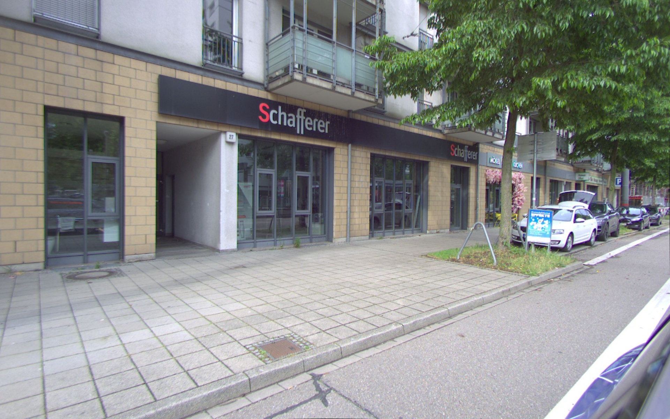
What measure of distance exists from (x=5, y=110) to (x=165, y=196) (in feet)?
21.5

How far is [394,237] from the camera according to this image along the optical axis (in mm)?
12757

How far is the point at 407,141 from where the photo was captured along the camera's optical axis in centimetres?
1324

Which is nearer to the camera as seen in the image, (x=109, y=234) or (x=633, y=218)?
(x=109, y=234)

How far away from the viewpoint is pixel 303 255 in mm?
8663

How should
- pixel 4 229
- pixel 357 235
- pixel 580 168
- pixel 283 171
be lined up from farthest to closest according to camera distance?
pixel 580 168 → pixel 283 171 → pixel 357 235 → pixel 4 229

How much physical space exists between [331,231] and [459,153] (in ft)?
26.1

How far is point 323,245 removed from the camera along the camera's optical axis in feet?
33.8

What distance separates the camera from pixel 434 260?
8.18m

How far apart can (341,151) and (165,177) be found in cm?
644

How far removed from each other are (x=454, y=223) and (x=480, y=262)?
34.6 ft

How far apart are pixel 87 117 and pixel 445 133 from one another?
12.8 meters

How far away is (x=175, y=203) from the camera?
11.6 metres

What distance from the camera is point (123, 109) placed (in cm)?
723

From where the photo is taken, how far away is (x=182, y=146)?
36.1ft

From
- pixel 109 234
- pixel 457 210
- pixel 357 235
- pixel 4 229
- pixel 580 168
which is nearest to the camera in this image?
pixel 4 229

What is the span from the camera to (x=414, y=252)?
943 centimetres

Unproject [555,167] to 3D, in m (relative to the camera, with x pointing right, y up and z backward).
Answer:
(15.77, 2.56, -24.27)

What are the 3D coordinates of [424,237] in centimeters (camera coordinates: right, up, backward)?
(354, -116, -1310)

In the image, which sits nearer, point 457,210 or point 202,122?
point 202,122

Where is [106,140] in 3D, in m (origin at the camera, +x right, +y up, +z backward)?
(-6.26, 1.74, -9.70)

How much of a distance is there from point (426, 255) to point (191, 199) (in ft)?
22.8

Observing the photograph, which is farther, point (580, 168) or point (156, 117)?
point (580, 168)
